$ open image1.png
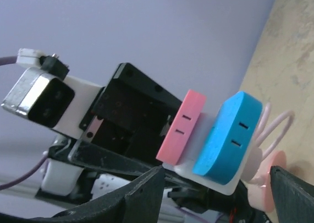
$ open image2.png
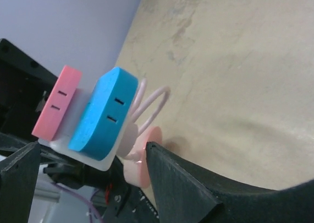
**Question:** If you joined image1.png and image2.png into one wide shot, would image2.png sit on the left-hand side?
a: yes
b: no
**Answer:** b

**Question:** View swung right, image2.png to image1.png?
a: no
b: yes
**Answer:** a

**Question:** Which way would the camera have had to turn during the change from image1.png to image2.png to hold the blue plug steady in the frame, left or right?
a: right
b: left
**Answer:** b

